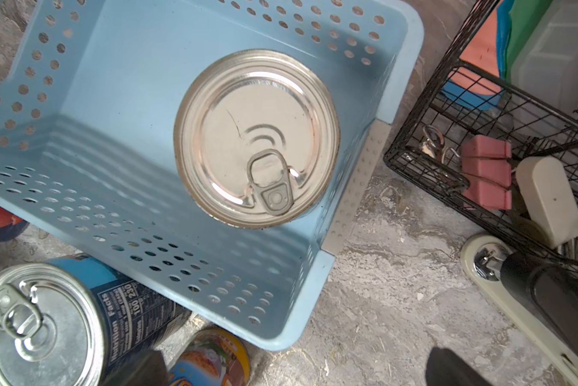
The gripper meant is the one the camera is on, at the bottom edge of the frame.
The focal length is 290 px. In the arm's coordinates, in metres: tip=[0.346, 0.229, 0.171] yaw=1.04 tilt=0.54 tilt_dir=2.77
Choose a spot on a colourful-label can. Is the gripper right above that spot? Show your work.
Colourful-label can: pixel (210, 370)
Going straight down, the gripper lands at: (314, 300)
Gap right in the picture ~ -0.077 m
Gap up in the picture ~ -0.055 m
Picture right, in the arm's axes = (cos(yaw), sin(yaw)) = (cos(1.04), sin(1.04)) = (0.506, 0.862)
Picture up, in the arm's axes = (-sin(yaw), cos(yaw)) = (-0.862, 0.506)
Move = gap right * picture right + gap up * picture up = -0.077 * (0.506, 0.862) + (-0.055) * (-0.862, 0.506) = (0.008, -0.094) m
New position = tip + move = (0.346, 0.229) + (0.008, -0.094) = (0.354, 0.135) m
Distance to move = sqrt(0.008**2 + (-0.094)**2) = 0.094 m
Lined up (within 0.02 m)? 0.094 >= 0.02, so no
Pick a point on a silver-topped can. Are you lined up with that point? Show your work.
Silver-topped can: pixel (256, 123)
Going straight down, the gripper lands at: (314, 300)
Gap right in the picture ~ -0.029 m
Gap up in the picture ~ 0.092 m
Picture right, in the arm's axes = (cos(yaw), sin(yaw)) = (cos(1.04), sin(1.04)) = (0.506, 0.862)
Picture up, in the arm's axes = (-sin(yaw), cos(yaw)) = (-0.862, 0.506)
Move = gap right * picture right + gap up * picture up = -0.029 * (0.506, 0.862) + 0.092 * (-0.862, 0.506) = (-0.094, 0.022) m
New position = tip + move = (0.346, 0.229) + (-0.094, 0.022) = (0.252, 0.251) m
Distance to move = sqrt((-0.094)**2 + 0.022**2) = 0.097 m
Lined up (within 0.02 m)? 0.097 >= 0.02, so no
